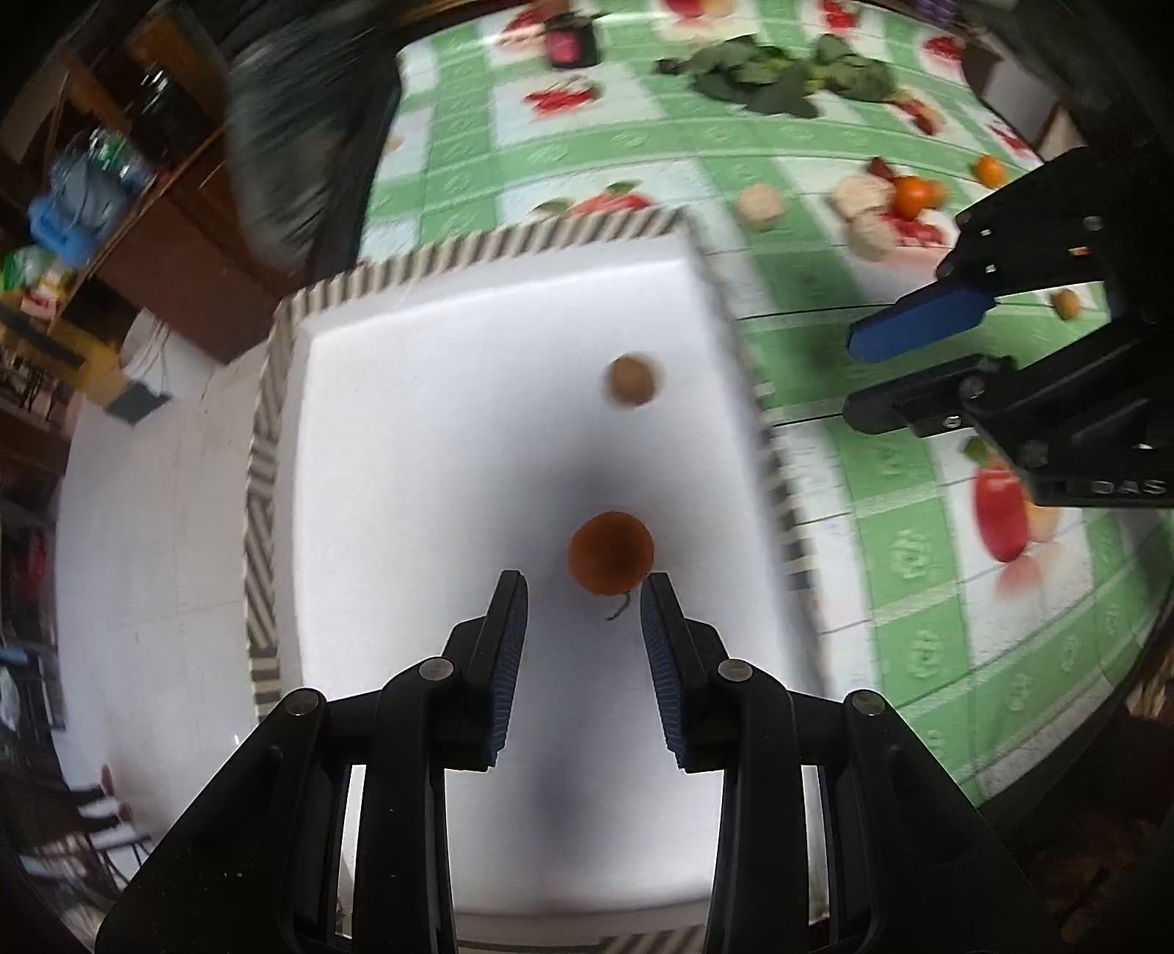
Q1. Which horizontal direction in the frame leads the white tray at (366, 439) to the brown round fruit at (632, 378)?
A1. right

Q2. Would the robot find the brown round fruit at (632, 378) too wide for its fingers, which open to 5 centimetres? Write 1 for yes and 0 for no.
A2. 0

